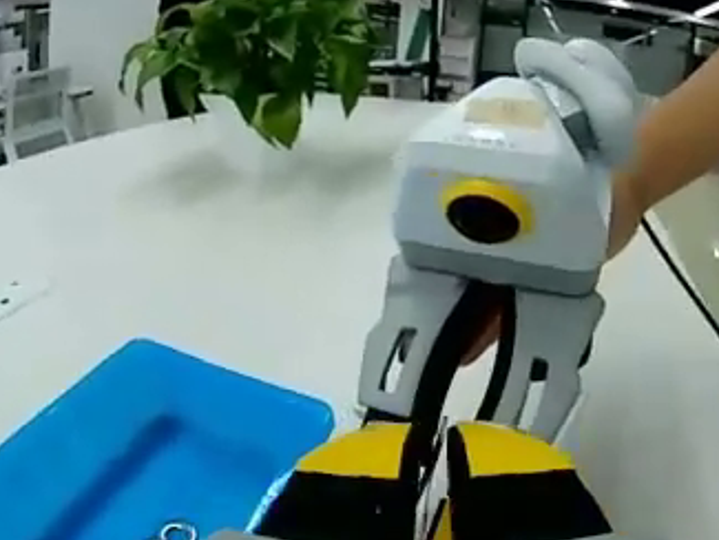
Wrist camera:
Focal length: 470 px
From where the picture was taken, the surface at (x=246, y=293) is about 390 mm away.
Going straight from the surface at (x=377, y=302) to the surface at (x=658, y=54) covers 6114 mm.
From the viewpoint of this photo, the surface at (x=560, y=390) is 145 mm away.
